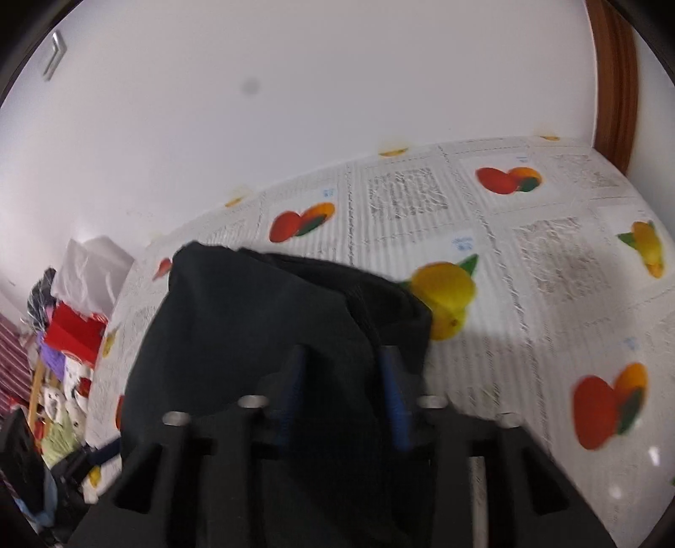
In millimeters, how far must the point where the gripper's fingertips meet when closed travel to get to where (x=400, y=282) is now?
94

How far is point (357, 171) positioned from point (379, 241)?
0.135m

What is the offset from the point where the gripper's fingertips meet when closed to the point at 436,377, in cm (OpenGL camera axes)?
(5.9, -2.5, -2.4)

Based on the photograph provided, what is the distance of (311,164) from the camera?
0.345 meters

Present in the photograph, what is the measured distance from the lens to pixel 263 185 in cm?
36.7

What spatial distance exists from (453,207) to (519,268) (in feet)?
0.299

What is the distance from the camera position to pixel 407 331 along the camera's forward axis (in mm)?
154

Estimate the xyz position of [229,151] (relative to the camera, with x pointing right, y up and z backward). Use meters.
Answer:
(-0.167, 0.191, -0.319)

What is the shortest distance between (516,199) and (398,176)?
13.7cm

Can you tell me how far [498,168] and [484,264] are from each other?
0.147 m

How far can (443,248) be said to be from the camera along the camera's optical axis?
0.208m

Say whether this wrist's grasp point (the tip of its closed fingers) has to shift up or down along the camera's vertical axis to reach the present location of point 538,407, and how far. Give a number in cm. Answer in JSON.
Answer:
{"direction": "down", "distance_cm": 4.2}

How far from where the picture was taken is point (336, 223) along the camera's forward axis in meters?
0.268

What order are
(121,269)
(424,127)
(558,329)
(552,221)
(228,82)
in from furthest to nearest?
1. (121,269)
2. (424,127)
3. (228,82)
4. (552,221)
5. (558,329)

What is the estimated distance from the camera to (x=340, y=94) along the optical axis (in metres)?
0.262

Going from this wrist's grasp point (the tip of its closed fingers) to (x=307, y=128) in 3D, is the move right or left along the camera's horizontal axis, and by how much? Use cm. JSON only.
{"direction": "left", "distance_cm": 5.0}

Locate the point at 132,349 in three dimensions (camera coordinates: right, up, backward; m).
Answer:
(-0.283, -0.090, -0.254)

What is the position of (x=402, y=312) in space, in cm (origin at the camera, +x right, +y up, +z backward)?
(3.9, -2.0, -16.8)

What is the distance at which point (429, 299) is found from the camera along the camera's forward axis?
0.610 feet

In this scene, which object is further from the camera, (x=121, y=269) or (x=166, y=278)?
(x=121, y=269)

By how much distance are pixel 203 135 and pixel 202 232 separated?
0.500ft

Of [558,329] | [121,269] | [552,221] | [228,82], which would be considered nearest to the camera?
[558,329]

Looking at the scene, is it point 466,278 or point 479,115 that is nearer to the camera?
point 466,278

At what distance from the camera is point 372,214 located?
259 millimetres

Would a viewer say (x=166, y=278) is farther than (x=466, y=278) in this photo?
Yes

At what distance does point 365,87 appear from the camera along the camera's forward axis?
0.255 m
